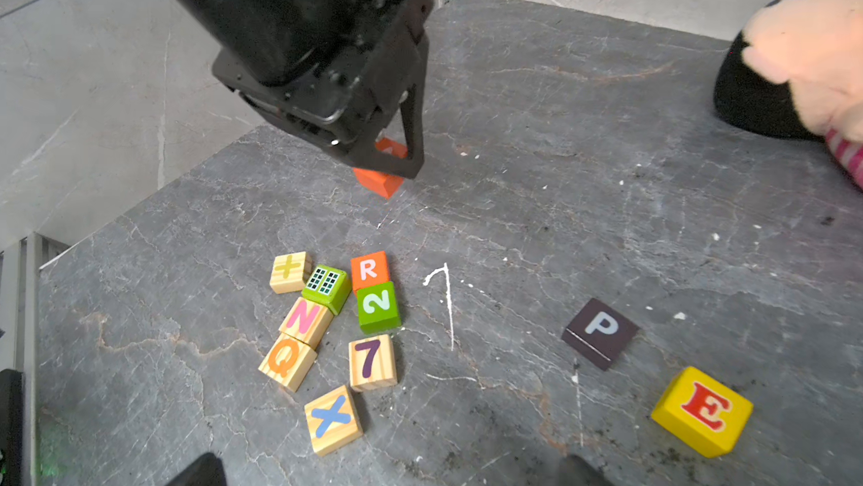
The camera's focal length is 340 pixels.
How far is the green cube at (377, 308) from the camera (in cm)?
24.6
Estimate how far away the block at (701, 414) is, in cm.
16.8
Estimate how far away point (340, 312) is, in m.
0.27
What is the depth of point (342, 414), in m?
0.21
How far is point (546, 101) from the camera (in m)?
0.36
